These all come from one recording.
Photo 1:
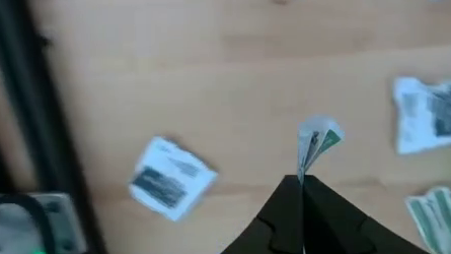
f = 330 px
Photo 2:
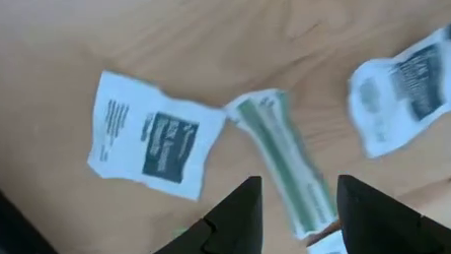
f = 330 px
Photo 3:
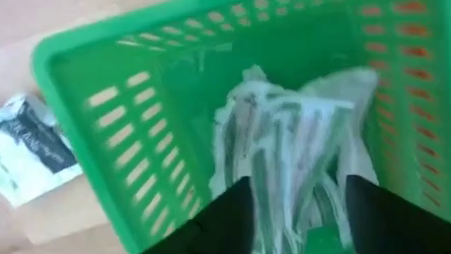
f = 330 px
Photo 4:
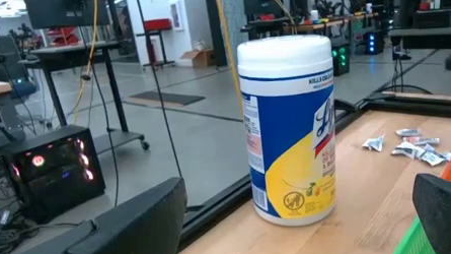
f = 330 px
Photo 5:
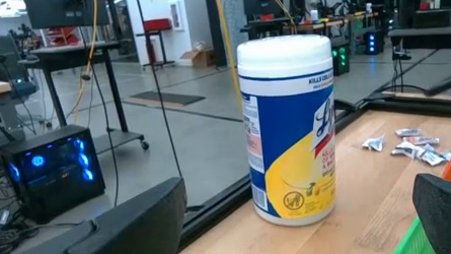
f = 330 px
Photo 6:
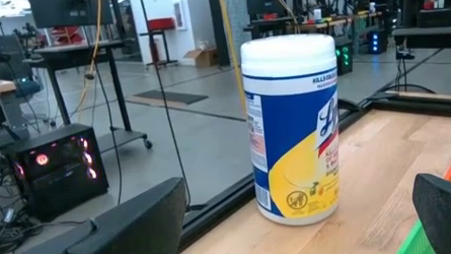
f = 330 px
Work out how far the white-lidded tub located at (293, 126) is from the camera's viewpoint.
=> approx. 0.322 m
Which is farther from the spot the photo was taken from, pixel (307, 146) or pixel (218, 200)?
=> pixel (218, 200)
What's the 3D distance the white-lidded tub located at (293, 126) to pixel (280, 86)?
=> approx. 0.042 m
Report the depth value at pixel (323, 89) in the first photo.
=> approx. 0.201 m
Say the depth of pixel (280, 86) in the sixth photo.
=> approx. 0.311 m
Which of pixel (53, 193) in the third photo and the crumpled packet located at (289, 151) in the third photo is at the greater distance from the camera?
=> pixel (53, 193) in the third photo
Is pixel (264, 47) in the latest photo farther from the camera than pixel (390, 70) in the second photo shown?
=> yep
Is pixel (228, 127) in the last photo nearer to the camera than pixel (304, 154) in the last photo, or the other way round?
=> pixel (304, 154) in the last photo
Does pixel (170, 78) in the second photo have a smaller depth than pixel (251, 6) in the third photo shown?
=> nope
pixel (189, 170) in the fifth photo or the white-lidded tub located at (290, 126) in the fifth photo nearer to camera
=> the white-lidded tub located at (290, 126) in the fifth photo
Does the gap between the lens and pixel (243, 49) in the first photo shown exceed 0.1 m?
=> yep
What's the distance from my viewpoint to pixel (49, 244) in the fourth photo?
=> approx. 0.069 m
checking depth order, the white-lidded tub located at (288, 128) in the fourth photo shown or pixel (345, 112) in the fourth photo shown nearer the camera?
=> the white-lidded tub located at (288, 128) in the fourth photo shown
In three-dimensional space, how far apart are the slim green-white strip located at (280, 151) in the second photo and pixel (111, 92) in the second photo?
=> approx. 0.080 m
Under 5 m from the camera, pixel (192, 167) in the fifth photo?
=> yep
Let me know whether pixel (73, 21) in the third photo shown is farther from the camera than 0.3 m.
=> nope
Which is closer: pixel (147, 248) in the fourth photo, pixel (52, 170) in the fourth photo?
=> pixel (147, 248) in the fourth photo
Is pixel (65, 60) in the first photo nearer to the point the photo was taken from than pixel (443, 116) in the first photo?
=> nope
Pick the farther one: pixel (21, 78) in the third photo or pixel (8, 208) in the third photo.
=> pixel (8, 208) in the third photo
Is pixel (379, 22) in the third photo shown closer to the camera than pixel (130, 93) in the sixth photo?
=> yep
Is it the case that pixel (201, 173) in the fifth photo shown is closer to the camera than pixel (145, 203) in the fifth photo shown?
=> nope
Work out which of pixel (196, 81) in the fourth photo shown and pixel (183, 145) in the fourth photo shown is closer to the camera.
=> pixel (183, 145) in the fourth photo shown
